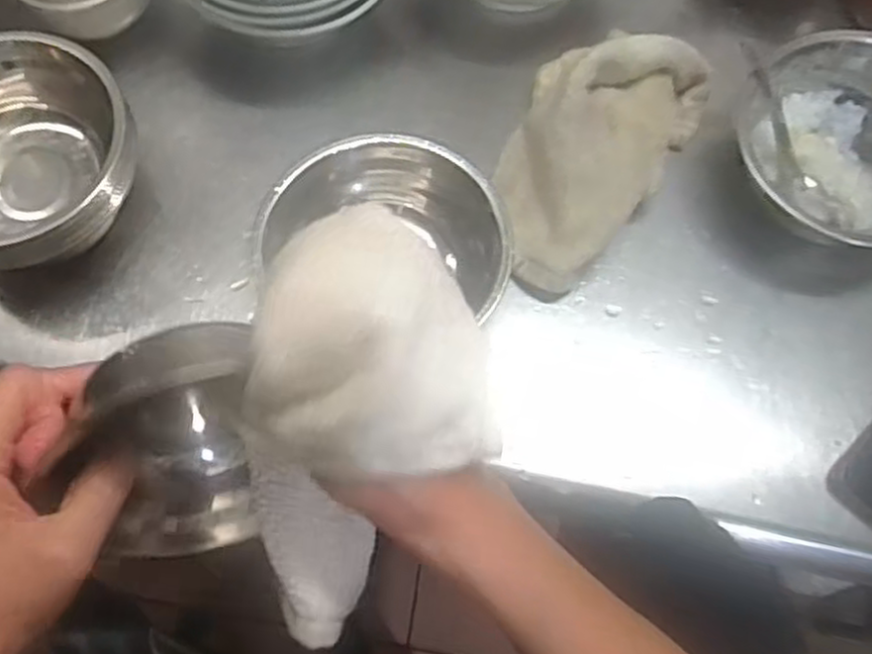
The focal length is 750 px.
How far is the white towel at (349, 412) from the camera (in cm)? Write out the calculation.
Edges: (281, 251), (338, 637)
Real span ≈ 15.6 cm
Span in pixels = √((338 − 281)² + (637 − 251)²) = 390 px
Depth = focal length × real span ÷ span in pixels = 750 × 15.6 ÷ 390 = 30.0 cm
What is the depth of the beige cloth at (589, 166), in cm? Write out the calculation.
Edges: (687, 41), (522, 285)
Real span ≈ 18.9 cm
Span in pixels = √((687 − 522)² + (285 − 41)²) = 295 px
Depth = focal length × real span ÷ span in pixels = 750 × 18.9 ÷ 295 = 48.1 cm
